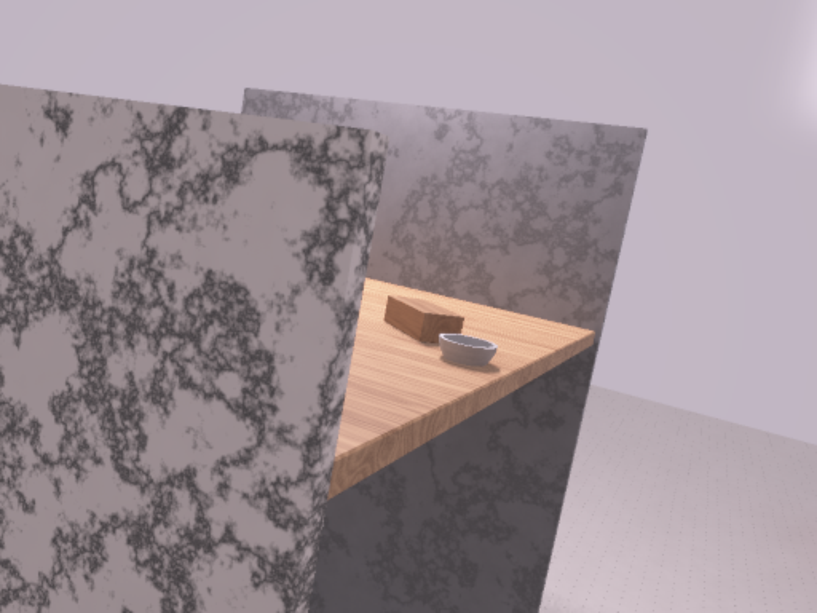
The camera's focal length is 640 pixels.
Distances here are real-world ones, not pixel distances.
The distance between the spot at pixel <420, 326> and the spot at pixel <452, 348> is 0.11 m.
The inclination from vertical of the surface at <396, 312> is 0 degrees.
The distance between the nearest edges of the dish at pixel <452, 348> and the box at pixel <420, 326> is 0.05 m.
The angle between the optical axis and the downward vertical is 82 degrees.
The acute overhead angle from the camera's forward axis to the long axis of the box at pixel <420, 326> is 26 degrees.
